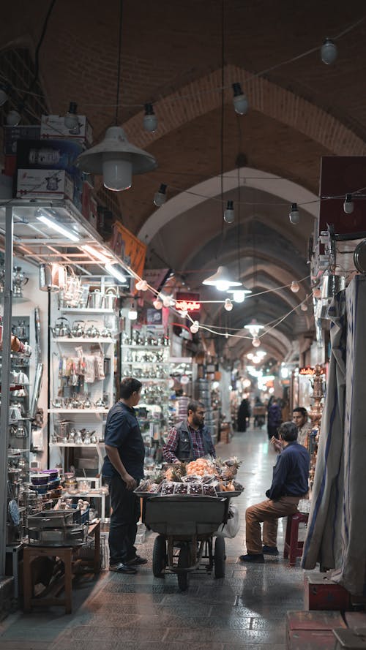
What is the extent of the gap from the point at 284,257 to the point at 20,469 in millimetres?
14769

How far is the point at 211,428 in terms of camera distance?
20.3 m

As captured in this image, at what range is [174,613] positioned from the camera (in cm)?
495

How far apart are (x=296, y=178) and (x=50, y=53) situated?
5.22m

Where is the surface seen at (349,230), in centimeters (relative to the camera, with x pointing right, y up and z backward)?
(160, 90, -682)

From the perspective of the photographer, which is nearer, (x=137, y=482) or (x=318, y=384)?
(x=137, y=482)

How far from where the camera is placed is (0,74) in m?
7.01

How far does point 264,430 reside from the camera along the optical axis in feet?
116

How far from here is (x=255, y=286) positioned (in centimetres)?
2597

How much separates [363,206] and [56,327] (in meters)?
3.42

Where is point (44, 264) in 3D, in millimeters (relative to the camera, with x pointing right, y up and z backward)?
(-1428, 625, -7332)

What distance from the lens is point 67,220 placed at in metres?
5.71

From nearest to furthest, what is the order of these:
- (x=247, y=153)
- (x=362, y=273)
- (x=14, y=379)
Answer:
(x=362, y=273), (x=14, y=379), (x=247, y=153)

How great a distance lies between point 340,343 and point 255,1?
305 inches

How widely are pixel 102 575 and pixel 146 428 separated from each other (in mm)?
4373

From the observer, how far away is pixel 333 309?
3121 millimetres

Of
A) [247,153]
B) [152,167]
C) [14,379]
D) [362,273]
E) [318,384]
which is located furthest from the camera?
[247,153]

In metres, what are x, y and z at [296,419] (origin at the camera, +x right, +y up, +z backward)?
(1.36, -1.13, -8.49)

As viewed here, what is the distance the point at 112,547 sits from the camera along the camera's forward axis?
20.1ft

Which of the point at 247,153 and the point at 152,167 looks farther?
the point at 247,153

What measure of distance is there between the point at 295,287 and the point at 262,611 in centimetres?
515

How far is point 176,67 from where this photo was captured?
10.0 m
